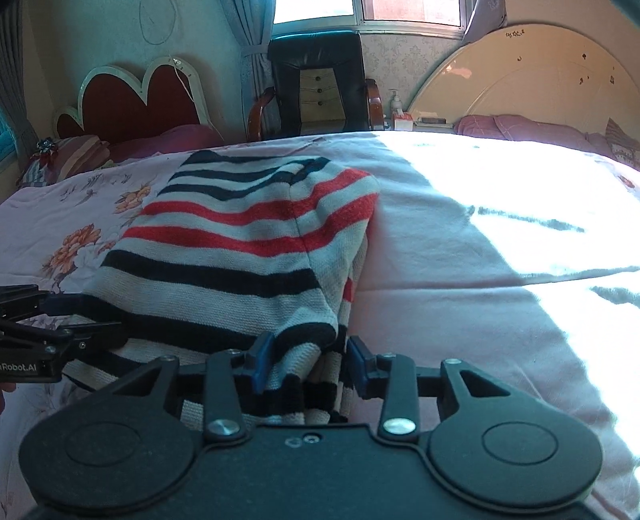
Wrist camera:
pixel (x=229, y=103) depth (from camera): 1.4 metres
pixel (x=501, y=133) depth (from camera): 1.1 metres
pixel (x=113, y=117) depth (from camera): 1.4 metres
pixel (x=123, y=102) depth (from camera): 1.4 metres
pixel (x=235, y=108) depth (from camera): 1.5 metres
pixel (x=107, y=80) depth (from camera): 1.3 metres
